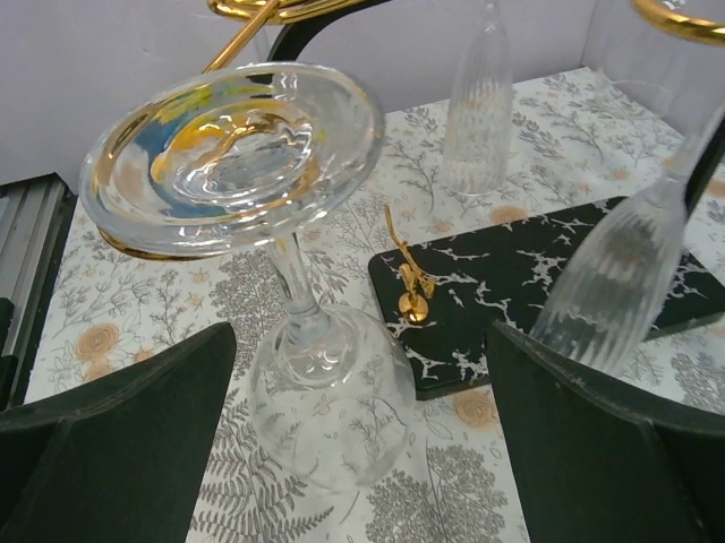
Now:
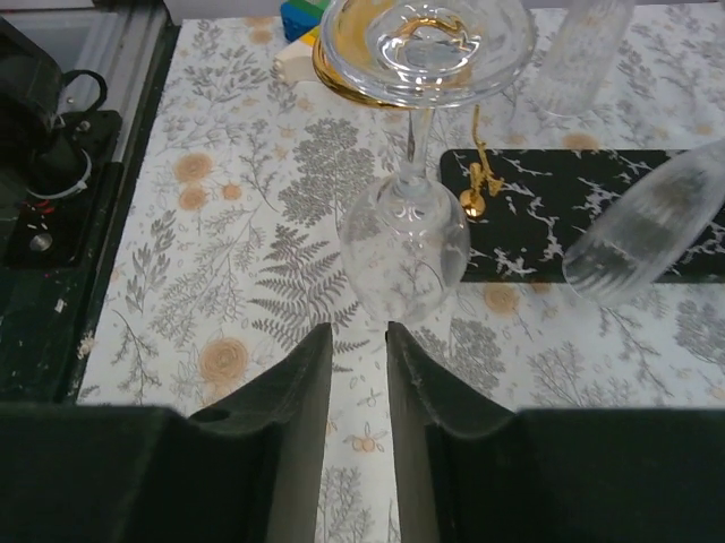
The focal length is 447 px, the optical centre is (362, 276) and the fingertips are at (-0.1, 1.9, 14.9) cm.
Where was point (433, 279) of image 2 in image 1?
[384, 418]
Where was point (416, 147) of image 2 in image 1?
[288, 282]
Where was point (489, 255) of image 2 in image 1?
[448, 361]
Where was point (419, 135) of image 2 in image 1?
[285, 267]
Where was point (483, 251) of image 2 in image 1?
[439, 359]
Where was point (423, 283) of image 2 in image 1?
[374, 426]
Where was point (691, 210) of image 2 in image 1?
[654, 258]
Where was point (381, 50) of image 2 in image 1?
[188, 187]
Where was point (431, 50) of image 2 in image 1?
[254, 161]
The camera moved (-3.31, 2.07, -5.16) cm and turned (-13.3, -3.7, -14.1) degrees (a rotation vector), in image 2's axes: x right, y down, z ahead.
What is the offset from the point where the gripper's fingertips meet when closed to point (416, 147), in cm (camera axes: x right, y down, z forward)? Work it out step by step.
Match in image 1: (288, 282)
Lens distortion: small
Corrected for the turn = (288, 282) rotated by (13.3, 3.7, 14.1) degrees = (329, 163)
Shift in x = 329 - 416 = -87 px
Pixels from centre = 329 - 362 = -33 px
Depth = (focal length * move right - pixels from centre * move ahead) / shift = (447 * (-3.31) - (-33) * (-5.16)) / (-87) = (-1479.57 - 170.28) / (-87) = -1649.85 / (-87) = 19.0 cm
Right of the camera = (x - centre x) * depth / focal length = (416 - 362) * 19.0 / 447 = 2.3 cm
Down from the camera = (y - centre y) * depth / focal length = (147 - 276) * 19.0 / 447 = -5.5 cm
From the fingertips = (right, down, depth) - fingertips = (2.3, -5.5, 19.0) - (-0.1, 1.9, 14.9) = (2.4, -7.4, 4.1) cm
Between the fingers? no
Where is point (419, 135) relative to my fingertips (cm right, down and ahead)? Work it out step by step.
Match in image 1: (285, 267)
Lens distortion: small
Corrected for the turn = (285, 267) rotated by (13.3, 3.7, 14.1) degrees = (330, 147)
Shift in x = 330 - 419 = -89 px
Pixels from centre = 330 - 362 = -32 px
Depth = (focal length * move right - pixels from centre * move ahead) / shift = (447 * (-3.31) - (-32) * (-5.16)) / (-89) = (-1479.57 - 165.12) / (-89) = -1644.69 / (-89) = 18.5 cm
Right of the camera = (x - centre x) * depth / focal length = (419 - 362) * 18.5 / 447 = 2.4 cm
Down from the camera = (y - centre y) * depth / focal length = (135 - 276) * 18.5 / 447 = -5.8 cm
From the fingertips = (right, down, depth) - fingertips = (2.4, -5.8, 18.5) - (-0.1, 1.9, 14.9) = (2.5, -7.7, 3.6) cm
Between the fingers? no
